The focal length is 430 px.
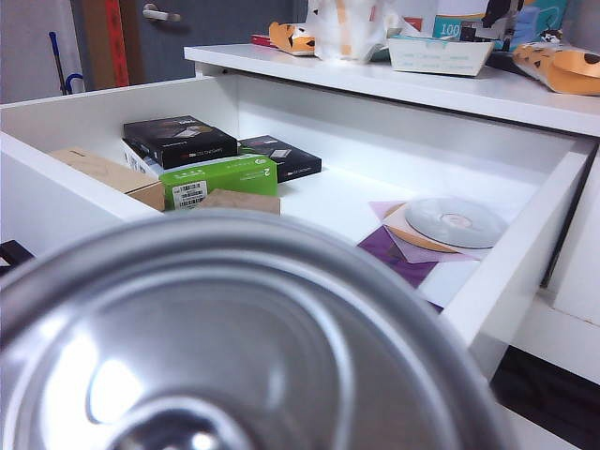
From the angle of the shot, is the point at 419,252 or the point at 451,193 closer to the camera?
the point at 419,252

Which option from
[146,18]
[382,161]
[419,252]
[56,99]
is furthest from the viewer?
[146,18]

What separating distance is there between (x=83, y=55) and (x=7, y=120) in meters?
1.277

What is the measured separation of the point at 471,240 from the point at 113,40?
1862mm

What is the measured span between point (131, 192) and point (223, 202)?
0.315 ft

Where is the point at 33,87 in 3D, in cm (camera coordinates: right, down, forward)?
(-125.1, -62.5, 196.5)

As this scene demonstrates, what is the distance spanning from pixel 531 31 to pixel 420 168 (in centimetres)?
44.2

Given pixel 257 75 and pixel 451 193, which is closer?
pixel 451 193

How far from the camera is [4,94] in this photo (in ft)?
6.141

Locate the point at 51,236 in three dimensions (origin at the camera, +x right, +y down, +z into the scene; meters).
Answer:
(-0.184, 0.009, 0.311)

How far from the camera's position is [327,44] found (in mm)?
607

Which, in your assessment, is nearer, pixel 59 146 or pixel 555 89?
pixel 555 89

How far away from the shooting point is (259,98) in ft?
2.324

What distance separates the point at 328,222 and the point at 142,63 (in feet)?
4.188

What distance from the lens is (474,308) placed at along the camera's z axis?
0.206 metres

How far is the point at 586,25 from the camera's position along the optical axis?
90.8 cm

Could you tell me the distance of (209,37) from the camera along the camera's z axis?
139.5cm

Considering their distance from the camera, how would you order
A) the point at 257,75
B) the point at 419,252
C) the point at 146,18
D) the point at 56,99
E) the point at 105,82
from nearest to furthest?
the point at 419,252, the point at 56,99, the point at 257,75, the point at 146,18, the point at 105,82

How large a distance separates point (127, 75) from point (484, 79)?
1.824 m

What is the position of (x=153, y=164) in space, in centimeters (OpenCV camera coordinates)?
(-17.9, -7.0, 50.5)

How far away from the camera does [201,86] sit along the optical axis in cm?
68.1

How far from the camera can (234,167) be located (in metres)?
0.519

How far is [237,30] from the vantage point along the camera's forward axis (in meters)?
1.364
